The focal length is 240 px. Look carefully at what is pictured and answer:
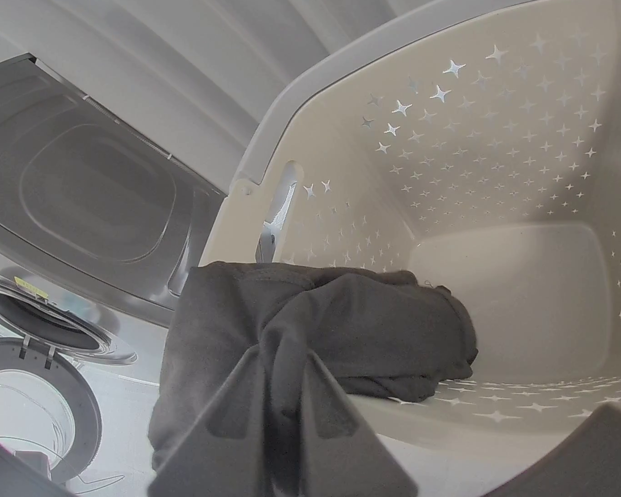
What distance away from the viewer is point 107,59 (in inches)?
12.05

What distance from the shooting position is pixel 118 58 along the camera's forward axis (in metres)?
0.323

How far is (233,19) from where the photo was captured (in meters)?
0.365

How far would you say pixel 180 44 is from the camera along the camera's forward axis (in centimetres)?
32.3

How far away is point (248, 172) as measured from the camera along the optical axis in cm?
18.9

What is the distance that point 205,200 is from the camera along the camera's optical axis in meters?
0.516

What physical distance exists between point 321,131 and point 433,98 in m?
0.118

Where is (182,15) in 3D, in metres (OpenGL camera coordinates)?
(-0.253, 0.478, -0.299)

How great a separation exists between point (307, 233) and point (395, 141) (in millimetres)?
148

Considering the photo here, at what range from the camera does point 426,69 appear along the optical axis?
164 mm

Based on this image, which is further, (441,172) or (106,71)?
(106,71)

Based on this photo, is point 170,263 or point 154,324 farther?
point 170,263

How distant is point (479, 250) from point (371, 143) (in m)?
0.261

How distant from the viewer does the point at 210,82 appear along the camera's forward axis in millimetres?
405

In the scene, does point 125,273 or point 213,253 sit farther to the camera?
point 125,273

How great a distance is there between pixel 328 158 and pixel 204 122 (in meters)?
0.447

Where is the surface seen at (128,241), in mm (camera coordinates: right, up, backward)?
(-284, 6, -306)
